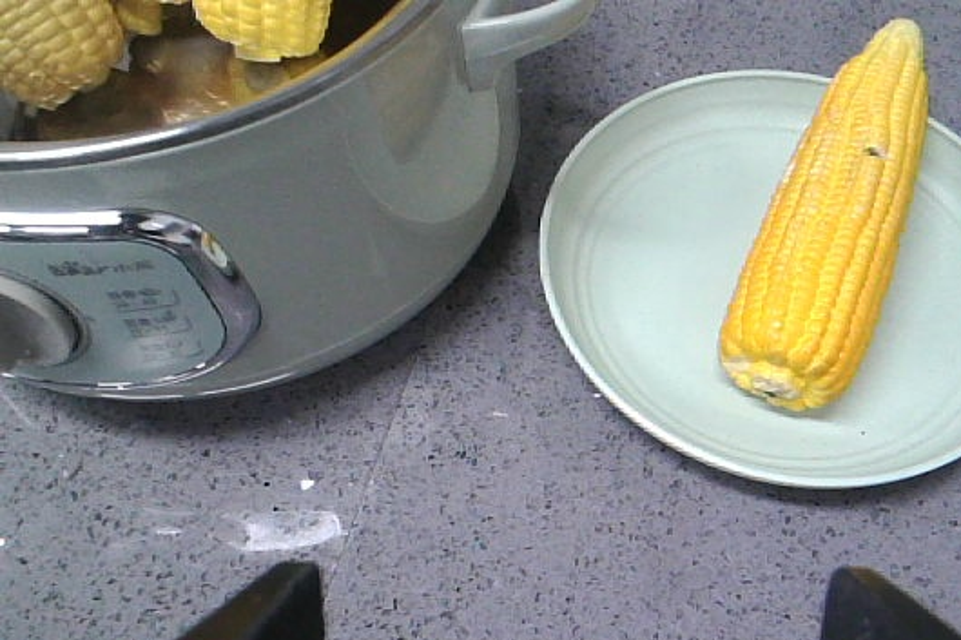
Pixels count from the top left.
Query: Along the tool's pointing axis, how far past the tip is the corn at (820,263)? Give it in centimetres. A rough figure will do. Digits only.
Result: 21
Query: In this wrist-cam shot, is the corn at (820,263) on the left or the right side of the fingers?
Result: right
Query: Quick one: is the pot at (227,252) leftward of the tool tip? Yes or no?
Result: yes
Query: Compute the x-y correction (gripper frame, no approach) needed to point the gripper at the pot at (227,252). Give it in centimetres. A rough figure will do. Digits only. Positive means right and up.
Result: (-10, 2)
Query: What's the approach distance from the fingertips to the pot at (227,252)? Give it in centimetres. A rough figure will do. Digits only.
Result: 15
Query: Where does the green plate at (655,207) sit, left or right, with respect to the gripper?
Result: right
